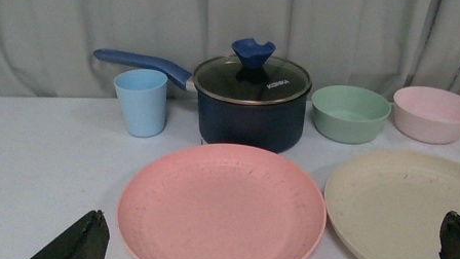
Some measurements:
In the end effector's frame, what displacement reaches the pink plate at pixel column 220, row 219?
17 millimeters left, 251 millimeters down and 273 millimeters forward, gripper frame.

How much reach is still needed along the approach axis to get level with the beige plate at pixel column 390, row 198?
308 millimeters from the fingertips.

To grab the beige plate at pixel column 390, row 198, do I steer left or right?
Easy: right.

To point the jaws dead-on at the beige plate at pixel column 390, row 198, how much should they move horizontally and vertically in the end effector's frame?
Aligning the claw with the beige plate at pixel column 390, row 198 in the end effector's frame takes 189 millimeters right and 252 millimeters down.

